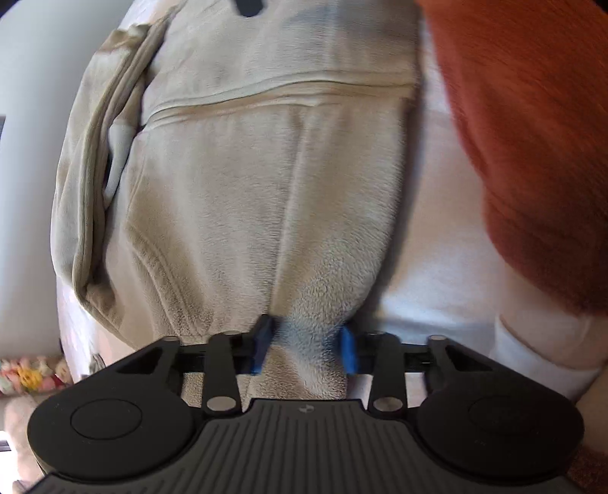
Q: Can you tell how far the point at (237, 265) is from the camera? Measure in cm. Use a full sentence.
A: The distance from the camera to the point at (237, 265) is 16.6 cm.
Q: Can you tell how far the point at (67, 190) is from the camera? Measure in cm. Use a full sentence.
A: The distance from the camera to the point at (67, 190) is 29.7 cm.
Q: Can you tell how far the point at (328, 184) is from the camera? Measure in cm. Use a full sentence.
A: The distance from the camera to the point at (328, 184) is 13.6 cm.
